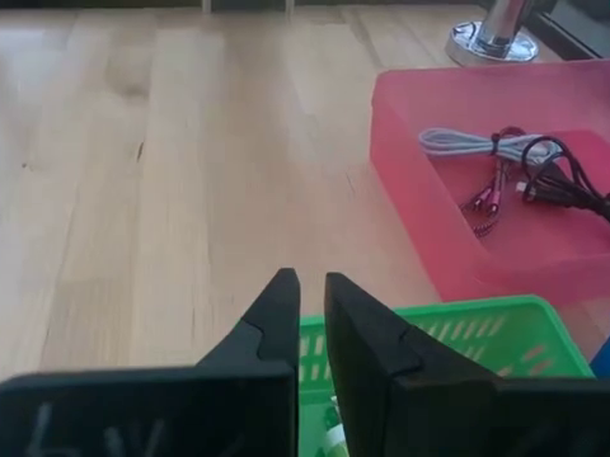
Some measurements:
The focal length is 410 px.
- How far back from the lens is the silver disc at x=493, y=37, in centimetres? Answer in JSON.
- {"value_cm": 47.0}
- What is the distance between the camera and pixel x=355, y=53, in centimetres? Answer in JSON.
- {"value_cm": 47.7}
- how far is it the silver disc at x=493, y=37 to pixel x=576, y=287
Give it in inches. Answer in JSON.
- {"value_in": 13.3}
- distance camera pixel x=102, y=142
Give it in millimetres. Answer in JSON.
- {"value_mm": 340}
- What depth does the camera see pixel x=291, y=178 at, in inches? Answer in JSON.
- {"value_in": 13.0}
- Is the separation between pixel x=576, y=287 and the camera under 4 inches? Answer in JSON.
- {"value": false}
